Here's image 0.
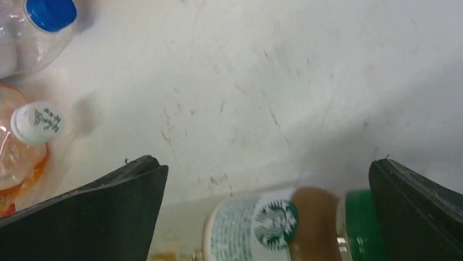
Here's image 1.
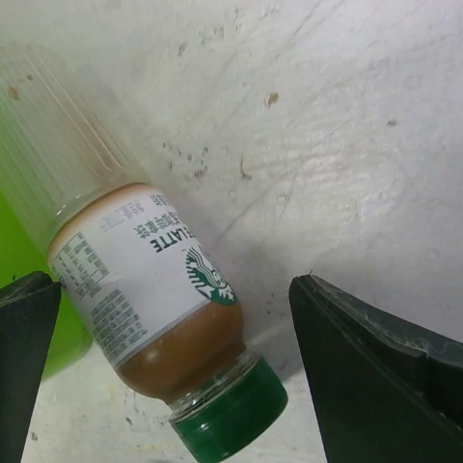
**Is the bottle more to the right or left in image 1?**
Left

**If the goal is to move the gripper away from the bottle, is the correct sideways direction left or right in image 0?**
Right

